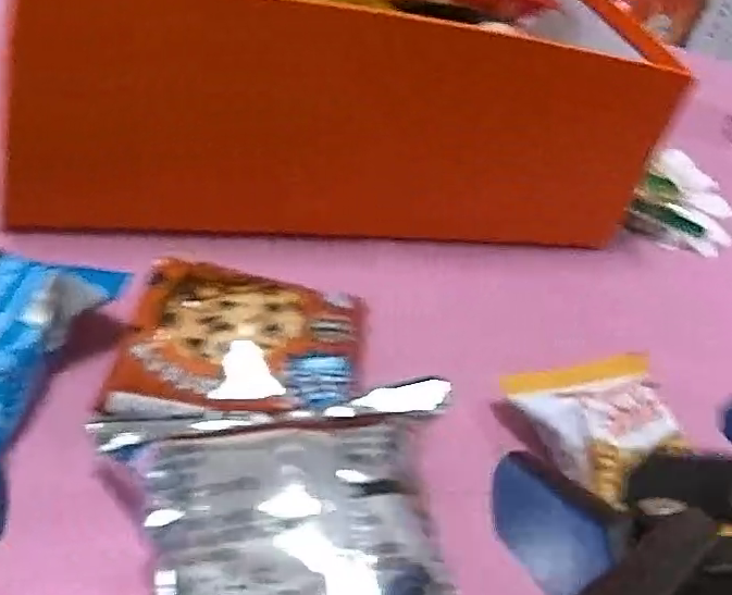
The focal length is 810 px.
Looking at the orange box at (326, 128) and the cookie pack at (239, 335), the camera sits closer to the cookie pack.
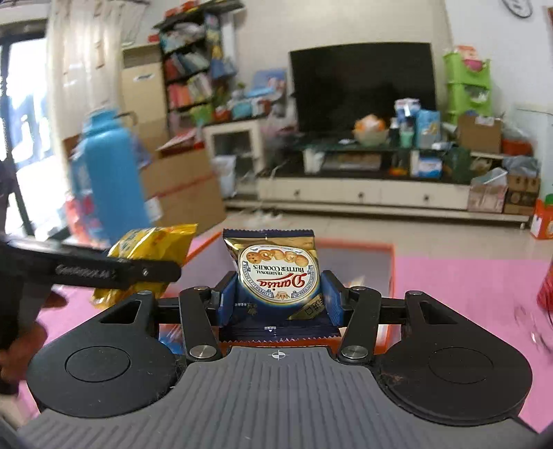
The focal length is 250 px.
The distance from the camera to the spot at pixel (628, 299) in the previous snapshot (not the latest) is 37.3 cm.
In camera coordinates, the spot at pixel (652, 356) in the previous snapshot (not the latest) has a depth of 34.6 cm.
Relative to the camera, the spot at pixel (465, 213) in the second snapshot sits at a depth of 126.0 cm.
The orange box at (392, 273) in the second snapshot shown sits 28.7 cm from the camera.
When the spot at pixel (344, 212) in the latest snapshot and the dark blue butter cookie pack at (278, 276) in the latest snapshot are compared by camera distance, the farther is the spot at pixel (344, 212) in the latest snapshot.
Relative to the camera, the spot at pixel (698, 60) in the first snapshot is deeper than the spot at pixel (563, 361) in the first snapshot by 40.1 cm.
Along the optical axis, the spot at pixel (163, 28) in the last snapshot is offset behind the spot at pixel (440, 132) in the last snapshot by 45.2 cm.
